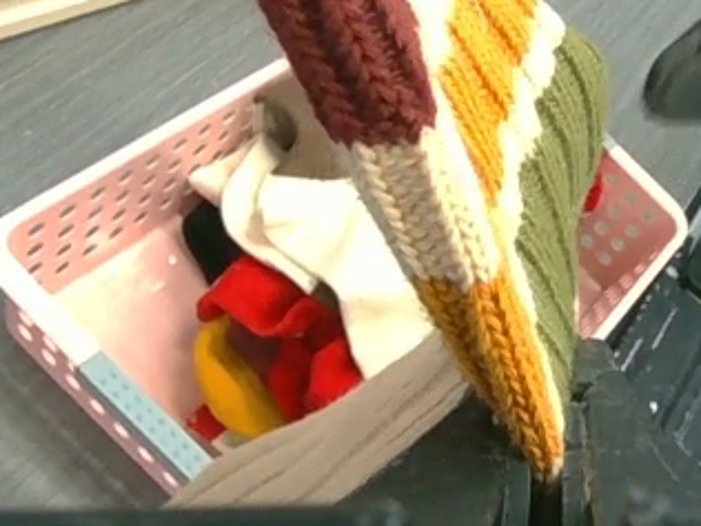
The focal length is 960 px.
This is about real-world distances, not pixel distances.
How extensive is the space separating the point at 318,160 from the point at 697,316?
0.921ft

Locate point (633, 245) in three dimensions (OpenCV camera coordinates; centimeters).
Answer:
(16.3, -1.0, 53.8)

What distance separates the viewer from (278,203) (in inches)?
18.24

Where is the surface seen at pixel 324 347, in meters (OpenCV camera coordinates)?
(-0.009, 0.038, 0.447)

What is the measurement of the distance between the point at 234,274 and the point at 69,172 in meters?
0.12

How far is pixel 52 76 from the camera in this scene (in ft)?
1.78

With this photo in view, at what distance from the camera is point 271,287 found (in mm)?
449

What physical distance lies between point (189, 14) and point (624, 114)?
0.989 ft

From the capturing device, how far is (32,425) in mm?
453

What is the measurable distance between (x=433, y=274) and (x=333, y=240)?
366mm

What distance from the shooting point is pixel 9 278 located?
1.282ft

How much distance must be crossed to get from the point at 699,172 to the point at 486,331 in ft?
2.07

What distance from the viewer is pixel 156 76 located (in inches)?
22.09

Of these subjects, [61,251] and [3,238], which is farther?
[61,251]

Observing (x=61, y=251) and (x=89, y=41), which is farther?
(x=89, y=41)

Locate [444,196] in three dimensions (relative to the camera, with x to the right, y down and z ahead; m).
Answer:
(0.008, -0.005, 0.079)

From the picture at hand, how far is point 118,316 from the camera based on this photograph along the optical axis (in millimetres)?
483

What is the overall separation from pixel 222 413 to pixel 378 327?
0.248 ft

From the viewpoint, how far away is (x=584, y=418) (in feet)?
0.33

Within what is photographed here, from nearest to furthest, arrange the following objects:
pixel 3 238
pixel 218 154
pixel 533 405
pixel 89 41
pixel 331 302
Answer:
pixel 533 405 < pixel 3 238 < pixel 331 302 < pixel 218 154 < pixel 89 41

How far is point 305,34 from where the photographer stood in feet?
0.23

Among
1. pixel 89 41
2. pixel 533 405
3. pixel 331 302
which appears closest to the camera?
pixel 533 405
